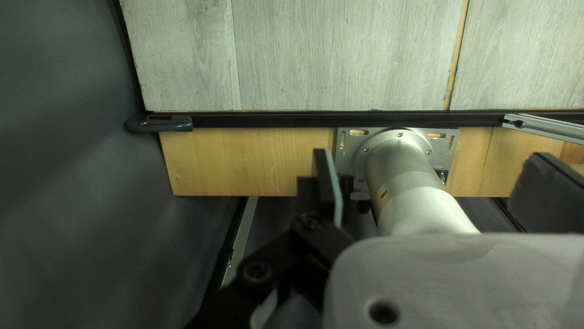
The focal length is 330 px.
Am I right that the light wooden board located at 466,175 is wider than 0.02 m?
Yes
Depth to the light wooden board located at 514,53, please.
About 0.444 m
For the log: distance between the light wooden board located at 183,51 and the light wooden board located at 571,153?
About 0.596 m
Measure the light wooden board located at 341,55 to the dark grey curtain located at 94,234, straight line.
About 0.394 m
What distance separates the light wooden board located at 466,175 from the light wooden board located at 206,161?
About 0.427 m
